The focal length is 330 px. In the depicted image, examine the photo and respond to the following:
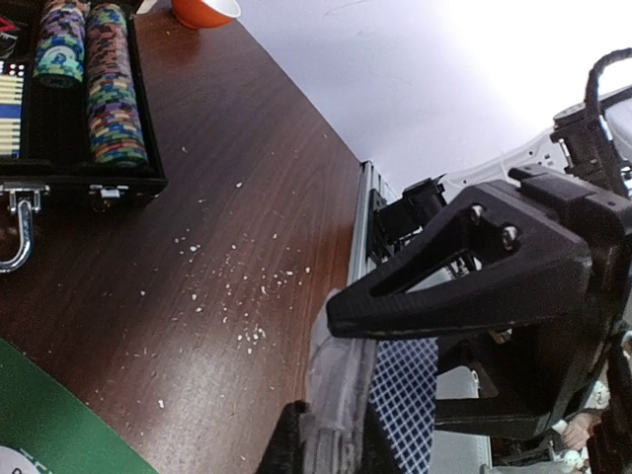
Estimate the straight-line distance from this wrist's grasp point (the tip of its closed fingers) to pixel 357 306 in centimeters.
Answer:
3.6

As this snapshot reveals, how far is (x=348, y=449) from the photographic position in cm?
6.6

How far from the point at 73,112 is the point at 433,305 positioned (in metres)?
0.254

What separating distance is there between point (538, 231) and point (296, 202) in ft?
1.122

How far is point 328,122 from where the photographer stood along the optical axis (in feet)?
2.090

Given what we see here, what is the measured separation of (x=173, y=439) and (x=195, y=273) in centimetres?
12.3

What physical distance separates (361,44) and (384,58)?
0.052 m

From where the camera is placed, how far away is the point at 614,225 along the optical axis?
7.2 cm

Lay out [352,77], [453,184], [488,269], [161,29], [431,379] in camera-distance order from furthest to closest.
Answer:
[352,77], [453,184], [161,29], [431,379], [488,269]

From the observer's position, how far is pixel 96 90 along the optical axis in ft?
0.579

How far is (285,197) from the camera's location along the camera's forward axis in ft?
1.280

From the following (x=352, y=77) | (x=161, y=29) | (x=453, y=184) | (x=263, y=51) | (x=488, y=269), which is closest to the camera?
(x=488, y=269)

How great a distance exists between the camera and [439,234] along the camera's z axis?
4.43 inches

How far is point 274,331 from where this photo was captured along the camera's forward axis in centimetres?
28.0

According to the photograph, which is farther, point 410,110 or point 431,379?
point 410,110

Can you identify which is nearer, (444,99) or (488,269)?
(488,269)

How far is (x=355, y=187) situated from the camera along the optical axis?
1.941ft

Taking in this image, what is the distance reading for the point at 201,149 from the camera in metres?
0.302

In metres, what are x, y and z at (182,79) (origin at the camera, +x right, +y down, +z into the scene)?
(-0.161, -0.187, 0.317)

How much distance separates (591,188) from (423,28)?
59.6 centimetres

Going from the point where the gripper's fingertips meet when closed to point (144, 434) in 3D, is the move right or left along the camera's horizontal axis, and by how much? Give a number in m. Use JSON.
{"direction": "left", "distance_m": 0.106}

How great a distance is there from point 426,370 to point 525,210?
7.6 cm

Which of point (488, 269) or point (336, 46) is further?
point (336, 46)

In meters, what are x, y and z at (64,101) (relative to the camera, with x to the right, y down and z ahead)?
(-0.191, -0.106, 0.175)

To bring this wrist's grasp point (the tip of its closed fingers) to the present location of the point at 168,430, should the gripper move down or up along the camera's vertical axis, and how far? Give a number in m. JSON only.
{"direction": "down", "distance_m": 0.059}

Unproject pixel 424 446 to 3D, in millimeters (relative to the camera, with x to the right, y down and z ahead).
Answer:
(34, 69, 97)

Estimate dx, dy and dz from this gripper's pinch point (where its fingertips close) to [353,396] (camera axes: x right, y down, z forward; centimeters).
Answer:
(0.6, -1.4, -1.4)
